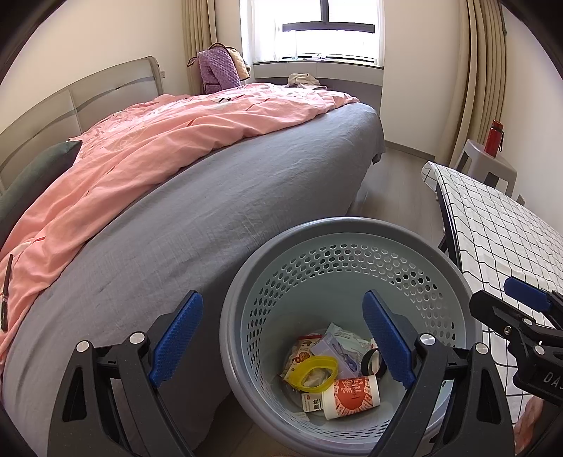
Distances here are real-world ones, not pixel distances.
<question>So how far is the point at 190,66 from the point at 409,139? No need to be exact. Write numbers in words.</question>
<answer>One hundred ninety-nine centimetres</answer>
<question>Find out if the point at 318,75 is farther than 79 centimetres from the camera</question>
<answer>Yes</answer>
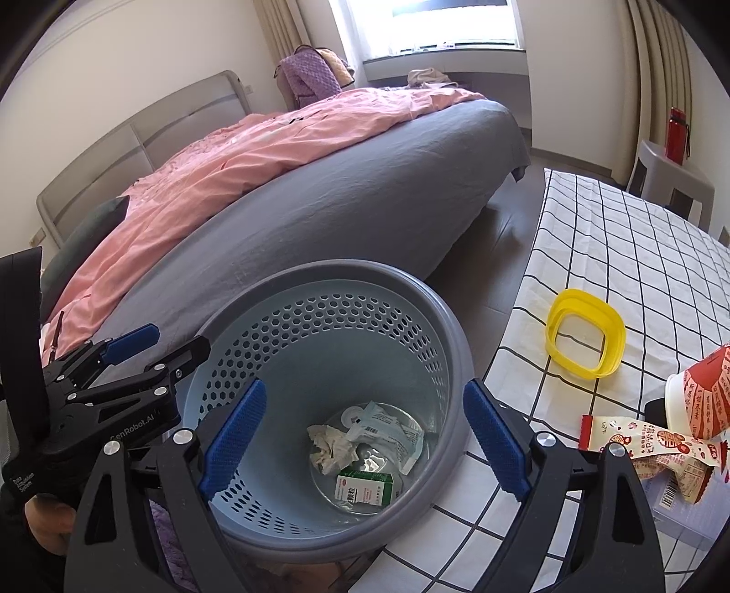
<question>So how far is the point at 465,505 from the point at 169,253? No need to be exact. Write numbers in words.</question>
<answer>Forty-seven centimetres</answer>
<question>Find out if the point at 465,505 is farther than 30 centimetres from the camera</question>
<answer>No</answer>
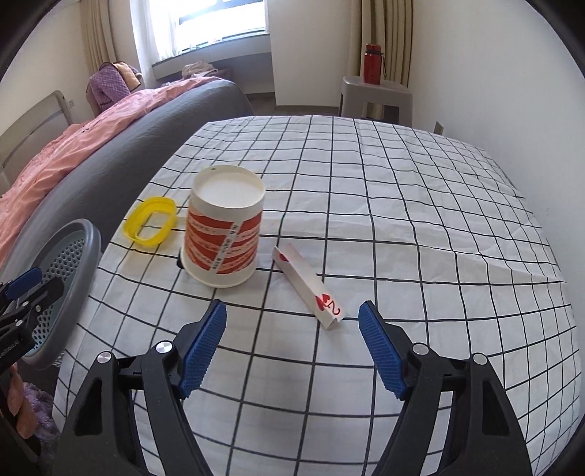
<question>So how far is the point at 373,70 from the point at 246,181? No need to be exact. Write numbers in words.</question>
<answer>Ninety centimetres</answer>
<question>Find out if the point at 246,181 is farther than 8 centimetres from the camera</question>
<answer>Yes</answer>
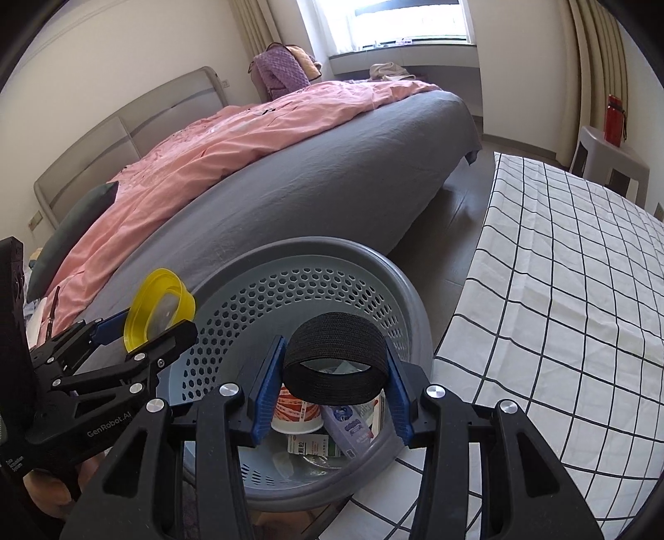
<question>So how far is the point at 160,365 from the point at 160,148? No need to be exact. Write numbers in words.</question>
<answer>Two hundred two centimetres</answer>
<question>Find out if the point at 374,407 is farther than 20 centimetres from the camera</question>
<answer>Yes</answer>
